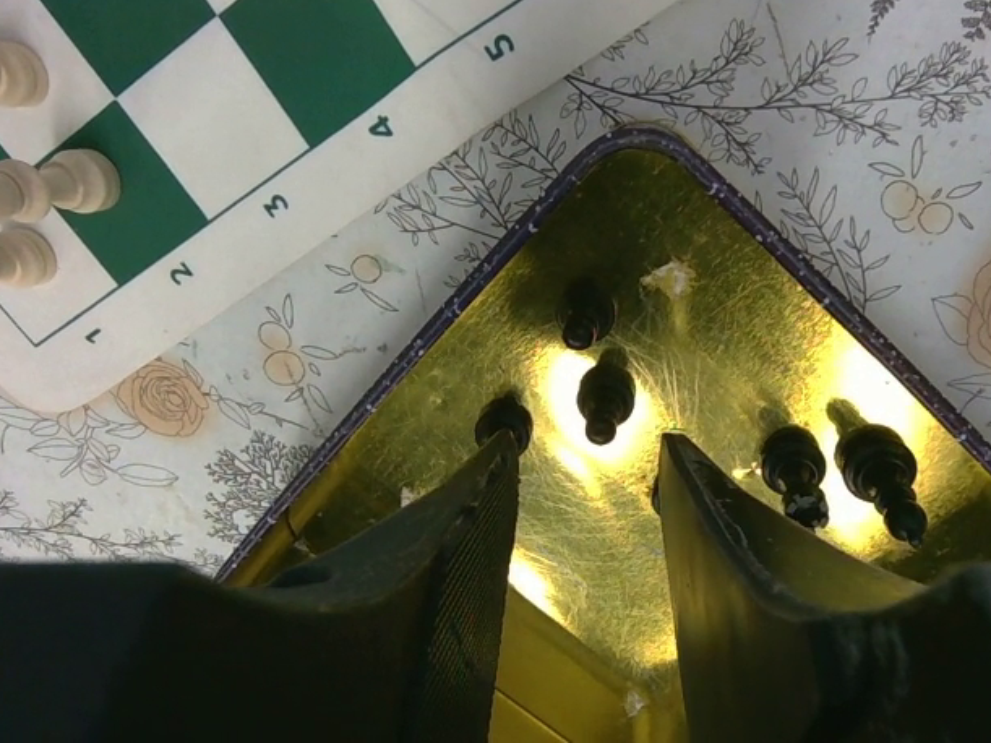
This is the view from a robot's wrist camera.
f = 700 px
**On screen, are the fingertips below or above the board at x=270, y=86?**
Below

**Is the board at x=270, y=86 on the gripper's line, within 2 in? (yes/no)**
No

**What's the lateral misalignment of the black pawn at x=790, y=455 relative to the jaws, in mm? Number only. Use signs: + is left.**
-54

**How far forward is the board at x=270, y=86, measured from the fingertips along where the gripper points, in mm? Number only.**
84

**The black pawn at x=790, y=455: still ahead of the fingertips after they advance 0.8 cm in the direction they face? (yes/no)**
Yes

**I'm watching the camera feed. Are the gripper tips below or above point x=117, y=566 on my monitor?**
Above

